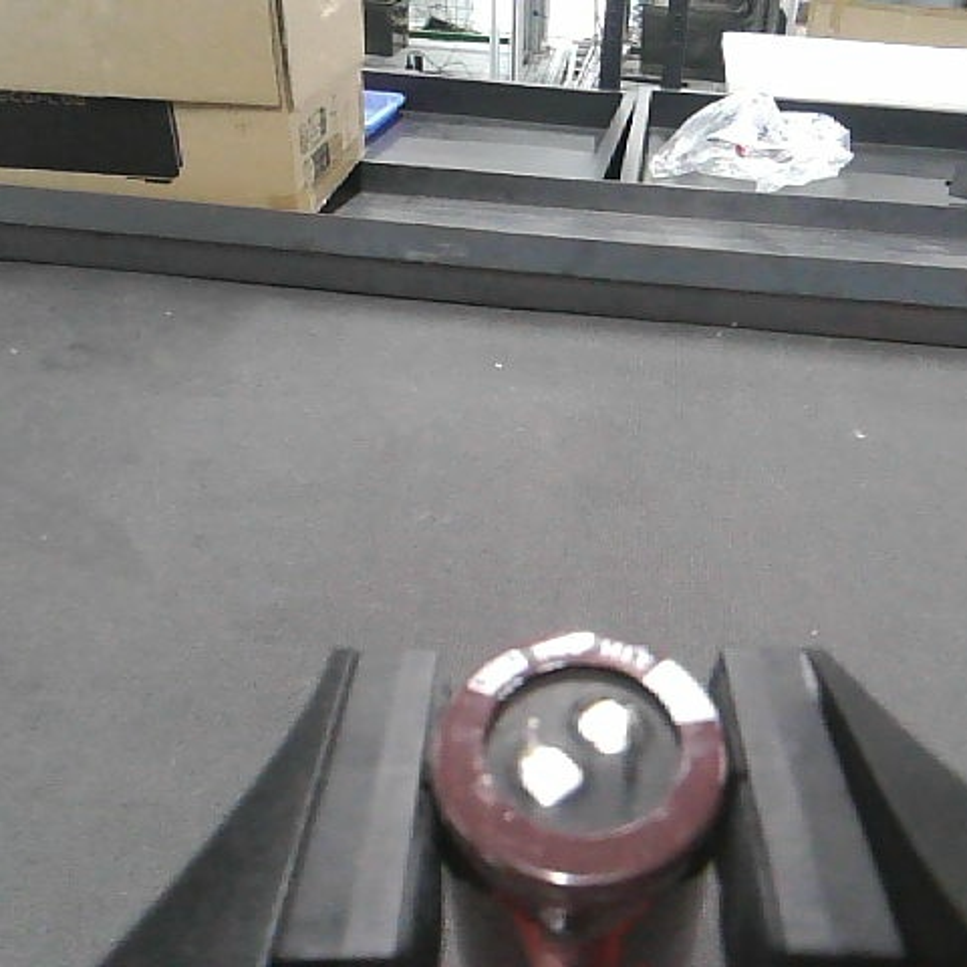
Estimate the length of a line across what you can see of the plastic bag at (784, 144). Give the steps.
Actual size ≈ 26.9 cm
Edges: (677, 132), (851, 153)
Size in pixels = sqrt((851 - 677)^2 + (153 - 132)^2) = 175 px
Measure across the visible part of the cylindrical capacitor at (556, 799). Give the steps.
Actual size ≈ 2.6 cm
Edges: (436, 799), (722, 799)
Size in pixels = 722 - 436 = 286 px
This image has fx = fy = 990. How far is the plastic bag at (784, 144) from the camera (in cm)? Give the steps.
Distance from the camera = focal length * actual size / size in pixels = 990 * 26.9 / 175 = 152.2 cm
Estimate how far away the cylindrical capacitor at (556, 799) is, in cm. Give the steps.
Distance from the camera = focal length * actual size / size in pixels = 990 * 2.6 / 286 = 9.0 cm
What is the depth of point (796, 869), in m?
0.080
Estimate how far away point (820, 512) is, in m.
0.703
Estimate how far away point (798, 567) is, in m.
0.652
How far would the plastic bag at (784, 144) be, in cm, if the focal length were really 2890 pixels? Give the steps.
Distance from the camera = focal length * actual size / size in pixels = 2890 * 26.9 / 175 = 444.2 cm
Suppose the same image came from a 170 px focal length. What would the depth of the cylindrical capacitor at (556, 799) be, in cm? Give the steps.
Distance from the camera = focal length * actual size / size in pixels = 170 * 2.6 / 286 = 1.5 cm
